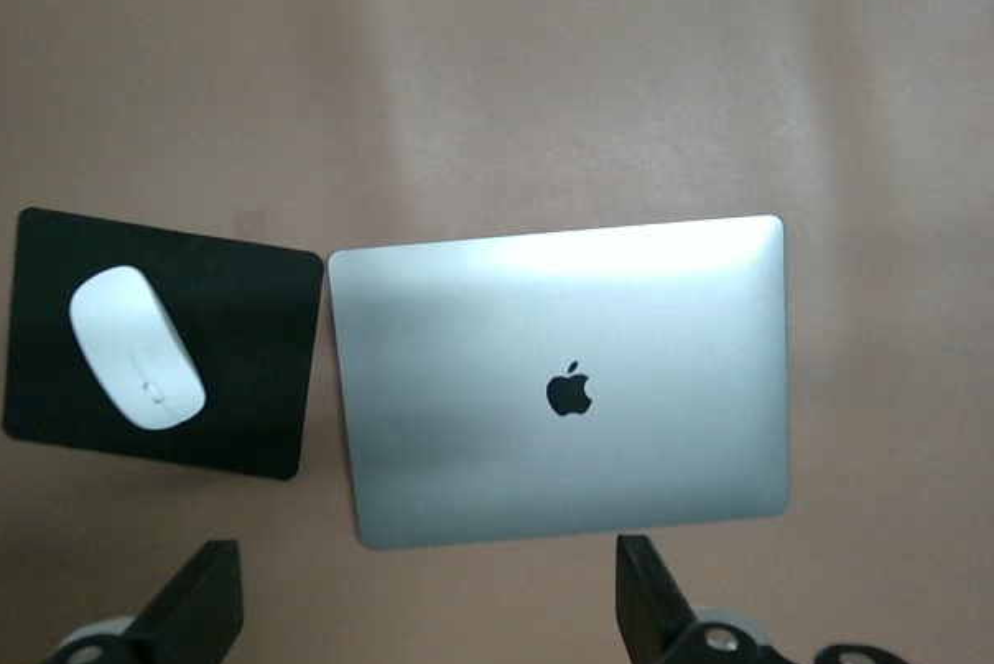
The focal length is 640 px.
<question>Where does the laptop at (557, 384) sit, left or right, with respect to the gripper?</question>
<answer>right</answer>
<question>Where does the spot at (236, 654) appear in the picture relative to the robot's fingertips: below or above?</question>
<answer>below</answer>
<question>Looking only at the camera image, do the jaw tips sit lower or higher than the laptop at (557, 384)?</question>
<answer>lower</answer>
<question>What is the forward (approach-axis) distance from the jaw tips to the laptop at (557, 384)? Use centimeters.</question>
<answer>about 27.2 centimeters</answer>
